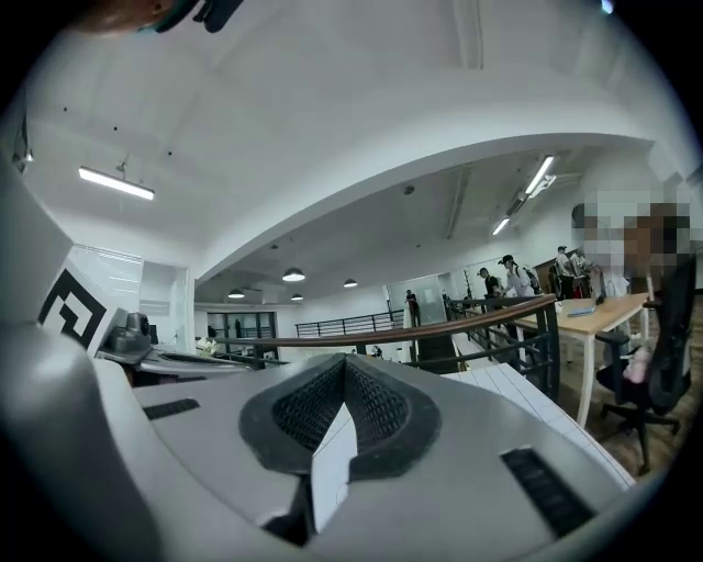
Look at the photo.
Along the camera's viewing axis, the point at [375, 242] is 5.2 metres out.
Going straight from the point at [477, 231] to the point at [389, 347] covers 5.2 metres.
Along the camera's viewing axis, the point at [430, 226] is 4.7 metres out.
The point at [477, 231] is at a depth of 5.0 metres.
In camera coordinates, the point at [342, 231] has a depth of 4.3 metres.
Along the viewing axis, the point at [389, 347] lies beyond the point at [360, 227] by 1.2 metres.
